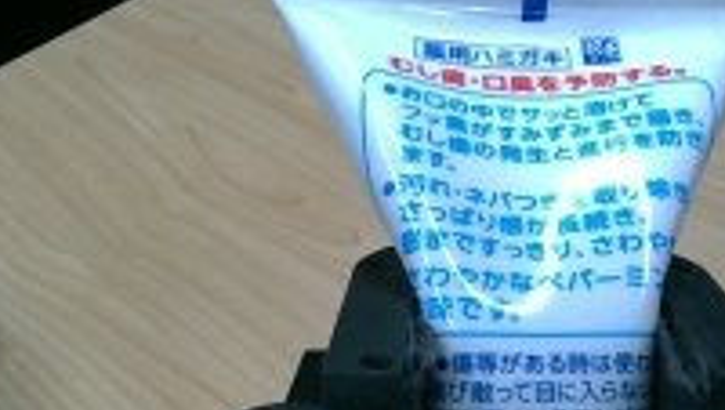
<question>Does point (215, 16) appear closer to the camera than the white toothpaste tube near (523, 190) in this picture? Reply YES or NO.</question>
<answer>NO</answer>
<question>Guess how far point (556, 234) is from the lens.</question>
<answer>Approx. 0.088 metres</answer>
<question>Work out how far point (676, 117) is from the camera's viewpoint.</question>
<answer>Approx. 0.091 metres</answer>
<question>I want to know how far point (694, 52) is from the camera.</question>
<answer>Approx. 0.094 metres</answer>
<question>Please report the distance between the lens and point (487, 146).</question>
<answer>Approx. 0.092 metres</answer>
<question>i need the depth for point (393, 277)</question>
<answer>Approx. 0.098 metres</answer>
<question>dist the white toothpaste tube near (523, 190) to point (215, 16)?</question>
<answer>Approx. 0.473 metres</answer>
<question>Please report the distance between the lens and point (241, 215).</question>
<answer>Approx. 0.392 metres</answer>
